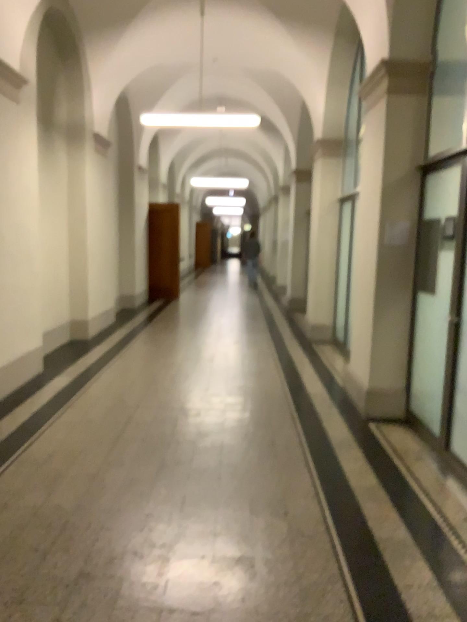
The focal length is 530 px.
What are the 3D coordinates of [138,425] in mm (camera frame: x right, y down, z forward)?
(-774, 938, 4262)

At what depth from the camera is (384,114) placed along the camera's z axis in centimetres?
447

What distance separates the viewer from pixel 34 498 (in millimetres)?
3072

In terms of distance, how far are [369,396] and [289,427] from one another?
2.84ft

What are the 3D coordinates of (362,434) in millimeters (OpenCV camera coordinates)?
(1024, 1008, 4223)

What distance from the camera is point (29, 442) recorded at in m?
3.88

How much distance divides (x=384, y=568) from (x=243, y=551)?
2.22 ft

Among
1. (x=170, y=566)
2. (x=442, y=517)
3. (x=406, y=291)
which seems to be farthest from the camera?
(x=406, y=291)

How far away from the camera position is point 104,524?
2814 millimetres

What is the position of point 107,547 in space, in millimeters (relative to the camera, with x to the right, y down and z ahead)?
(-635, 1184, 2627)

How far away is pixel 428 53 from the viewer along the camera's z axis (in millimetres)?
4359

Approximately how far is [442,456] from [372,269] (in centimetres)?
173

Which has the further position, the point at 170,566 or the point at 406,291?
the point at 406,291

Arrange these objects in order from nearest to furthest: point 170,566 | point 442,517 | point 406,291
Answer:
1. point 170,566
2. point 442,517
3. point 406,291

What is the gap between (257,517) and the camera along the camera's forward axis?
2.93 meters

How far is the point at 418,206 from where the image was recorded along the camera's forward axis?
183 inches

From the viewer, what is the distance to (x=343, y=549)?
2.64 m

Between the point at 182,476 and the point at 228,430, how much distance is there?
2.90 feet

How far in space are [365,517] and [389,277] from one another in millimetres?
2268

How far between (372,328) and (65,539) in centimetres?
308

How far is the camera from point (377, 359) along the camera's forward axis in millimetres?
4684
